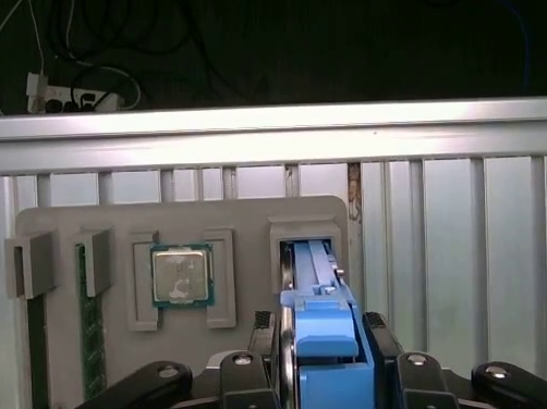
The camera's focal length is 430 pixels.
the processor chip est. width: 36 mm
true distance the parts tray at pixel (65, 221) to the processor chip at pixel (181, 274): 81 mm
the disk depth: 126 mm
